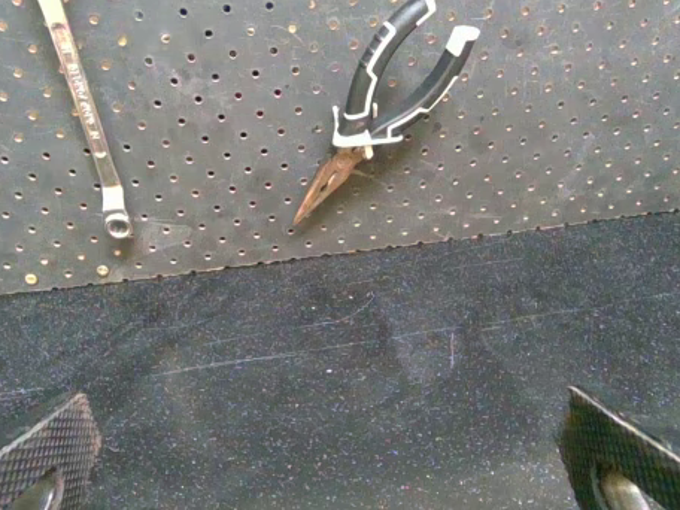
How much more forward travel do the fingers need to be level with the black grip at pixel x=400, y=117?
23.3 cm.
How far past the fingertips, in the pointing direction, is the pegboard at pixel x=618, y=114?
31.0 cm.
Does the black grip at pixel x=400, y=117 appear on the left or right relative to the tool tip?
Right.
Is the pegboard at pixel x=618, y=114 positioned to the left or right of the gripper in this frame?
Right.
